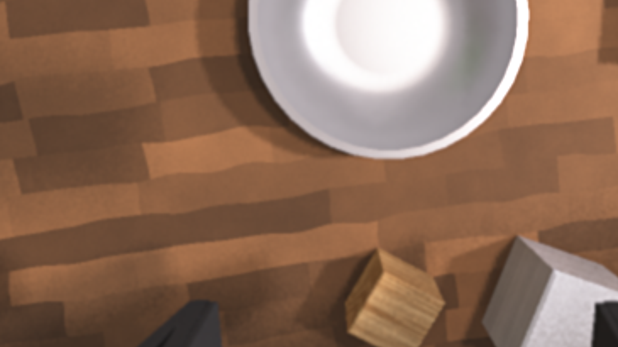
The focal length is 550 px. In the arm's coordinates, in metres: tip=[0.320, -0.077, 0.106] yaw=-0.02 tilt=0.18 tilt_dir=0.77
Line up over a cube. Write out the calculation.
Cube: at (393, 305)
Where the gripper would land: (372, 214)
Offset right in the picture ≈ 0.006 m
Offset up in the picture ≈ -0.027 m
Picture right, in the arm's axes = (cos(yaw), sin(yaw)) = (cos(-0.02), sin(-0.02)) = (1.000, -0.020)
Picture up, in the arm's axes = (-sin(yaw), cos(yaw)) = (0.020, 1.000)
Move = offset right · picture right + offset up · picture up = 0.006 · (1.000, -0.020) + (-0.027) · (0.020, 1.000) = (0.005, -0.027) m
Target = tip + move = (0.320, -0.077) + (0.005, -0.027) = (0.325, -0.104) m
Distance to move = √(0.005² + (-0.027)²) = 0.027 m
Lined up before moving (within 0.02 m)? 0.027 ≥ 0.02, so no
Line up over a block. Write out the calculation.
Block: at (552, 313)
Where the gripper would land: (372, 214)
Offset right in the picture ≈ 0.062 m
Offset up in the picture ≈ -0.027 m
Picture right, in the arm's axes = (cos(yaw), sin(yaw)) = (cos(-0.02), sin(-0.02)) = (1.000, -0.020)
Picture up, in the arm's axes = (-sin(yaw), cos(yaw)) = (0.020, 1.000)
Move = offset right · picture right + offset up · picture up = 0.062 · (1.000, -0.020) + (-0.027) · (0.020, 1.000) = (0.061, -0.028) m
Target = tip + move = (0.320, -0.077) + (0.061, -0.028) = (0.381, -0.105) m
Distance to move = √(0.061² + (-0.028)²) = 0.067 m
Lined up before moving (within 0.02 m)? 0.067 ≥ 0.02, so no
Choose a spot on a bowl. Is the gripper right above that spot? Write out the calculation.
Bowl: at (388, 16)
Where the gripper would land: (372, 214)
Offset right in the picture ≈ 0.007 m
Offset up in the picture ≈ 0.081 m
Picture right, in the arm's axes = (cos(yaw), sin(yaw)) = (cos(-0.02), sin(-0.02)) = (1.000, -0.020)
Picture up, in the arm's axes = (-sin(yaw), cos(yaw)) = (0.020, 1.000)
Move = offset right · picture right + offset up · picture up = 0.007 · (1.000, -0.020) + 0.081 · (0.020, 1.000) = (0.009, 0.081) m
Target = tip + move = (0.320, -0.077) + (0.009, 0.081) = (0.329, 0.004) m
Distance to move = √(0.009² + 0.081²) = 0.081 m
Lined up (within 0.02 m)? 0.081 ≥ 0.02, so no
